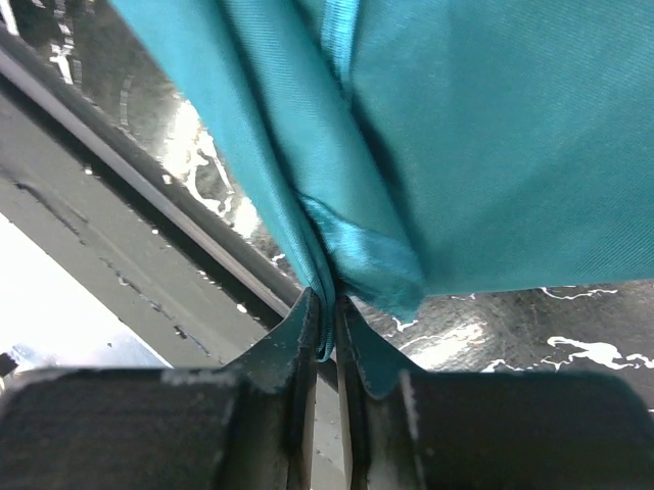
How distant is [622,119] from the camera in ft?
0.295

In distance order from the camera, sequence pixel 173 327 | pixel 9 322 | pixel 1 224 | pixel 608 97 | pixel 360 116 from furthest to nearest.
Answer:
1. pixel 9 322
2. pixel 1 224
3. pixel 173 327
4. pixel 360 116
5. pixel 608 97

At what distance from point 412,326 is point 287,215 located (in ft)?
0.248

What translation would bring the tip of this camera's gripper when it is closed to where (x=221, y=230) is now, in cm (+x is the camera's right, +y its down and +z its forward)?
(-5.1, -2.9, 4.2)

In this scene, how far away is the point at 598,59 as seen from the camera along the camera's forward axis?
3.43 inches

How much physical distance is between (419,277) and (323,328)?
0.115ft

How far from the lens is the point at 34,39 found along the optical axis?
0.181m

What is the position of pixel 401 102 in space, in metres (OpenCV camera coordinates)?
(0.019, -0.039, 0.106)

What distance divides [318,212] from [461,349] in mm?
85

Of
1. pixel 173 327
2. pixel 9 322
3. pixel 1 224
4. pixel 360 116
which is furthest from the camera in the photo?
pixel 9 322

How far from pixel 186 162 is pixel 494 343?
14.8cm

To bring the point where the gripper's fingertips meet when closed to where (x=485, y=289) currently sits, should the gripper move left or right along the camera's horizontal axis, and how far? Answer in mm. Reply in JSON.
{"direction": "right", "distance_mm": 49}

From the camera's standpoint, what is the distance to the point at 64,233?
0.264 meters

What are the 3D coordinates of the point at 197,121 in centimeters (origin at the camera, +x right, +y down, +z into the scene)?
(-5.4, -5.1, 16.1)

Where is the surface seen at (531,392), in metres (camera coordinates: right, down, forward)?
(0.017, 0.012, 0.033)

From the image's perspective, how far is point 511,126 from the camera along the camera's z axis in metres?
0.099

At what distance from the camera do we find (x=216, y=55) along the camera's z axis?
0.351 ft

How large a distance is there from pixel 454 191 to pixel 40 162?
0.797 feet

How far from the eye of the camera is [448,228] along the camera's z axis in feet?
0.384

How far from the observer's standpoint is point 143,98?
16.8 centimetres

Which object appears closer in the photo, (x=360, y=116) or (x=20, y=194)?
(x=360, y=116)

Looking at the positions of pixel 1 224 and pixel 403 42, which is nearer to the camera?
pixel 403 42

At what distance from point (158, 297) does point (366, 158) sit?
0.190 meters

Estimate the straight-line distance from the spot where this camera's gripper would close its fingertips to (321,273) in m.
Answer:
0.025

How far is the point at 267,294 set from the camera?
8.05 inches

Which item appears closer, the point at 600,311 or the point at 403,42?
the point at 403,42

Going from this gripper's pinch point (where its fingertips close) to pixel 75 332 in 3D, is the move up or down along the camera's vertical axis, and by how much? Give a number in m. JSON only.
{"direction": "down", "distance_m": 0.058}
